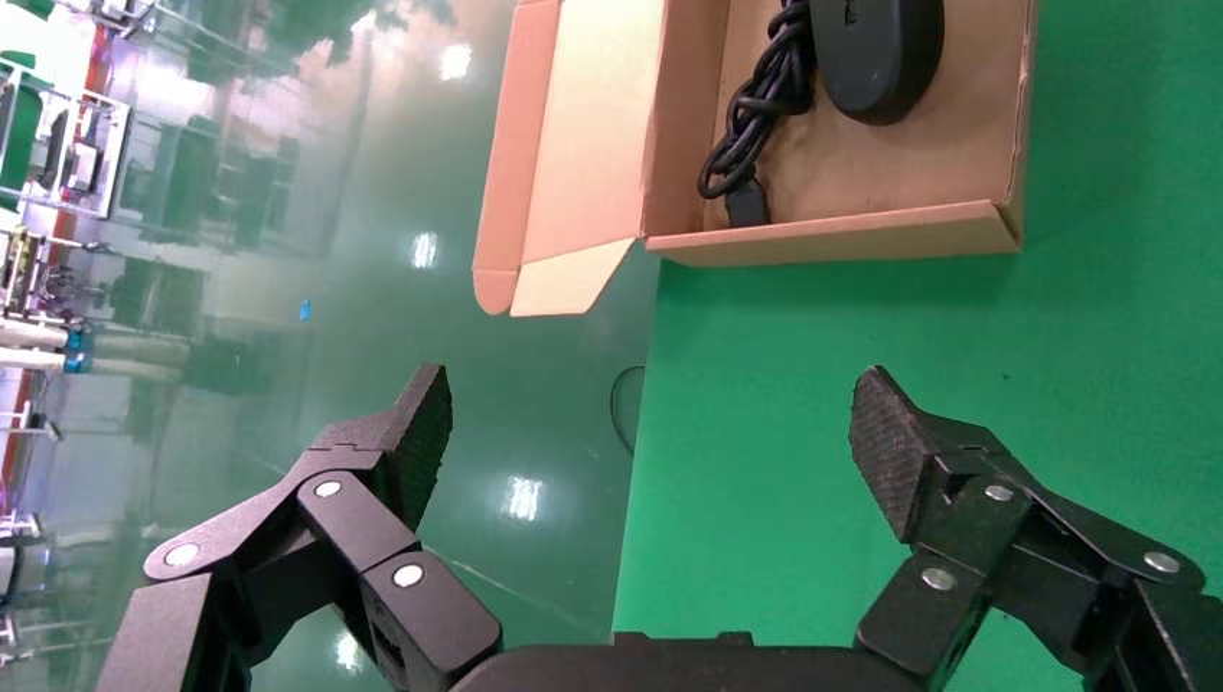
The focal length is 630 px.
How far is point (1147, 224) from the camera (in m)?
0.254
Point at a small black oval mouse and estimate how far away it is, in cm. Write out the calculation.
Position in the image: (877, 35)
Endpoints: (818, 62), (939, 62)
Size in the image = 939 - 818 = 121 px
Actual size ≈ 6.1 cm
Distance from the camera = focal length × actual size / size in the image = 630 × 6.1 / 121 = 31.8 cm
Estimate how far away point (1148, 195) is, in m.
0.254
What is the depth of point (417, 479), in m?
0.133
